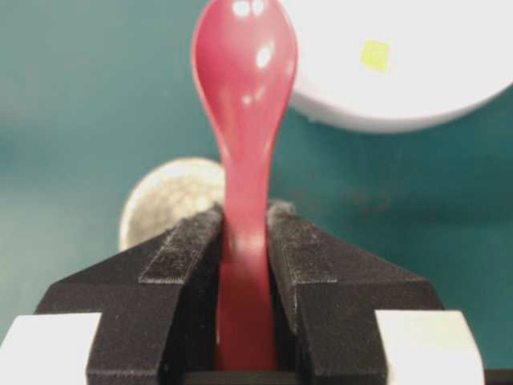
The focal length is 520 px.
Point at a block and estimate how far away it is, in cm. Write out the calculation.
Pixel: (374, 54)
Edge pixels: (372, 69), (377, 41)
Size in pixels = √((377 − 372)² + (69 − 41)²) = 28 px
Real size ≈ 1.5 cm
Distance = focal length × real size ÷ size in pixels = 520 × 1.5 ÷ 28 = 27.9 cm
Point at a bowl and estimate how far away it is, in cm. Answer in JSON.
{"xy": [433, 89], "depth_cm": 27.0}
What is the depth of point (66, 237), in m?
0.27
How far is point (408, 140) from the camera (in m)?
0.28
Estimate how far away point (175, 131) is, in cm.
28.9
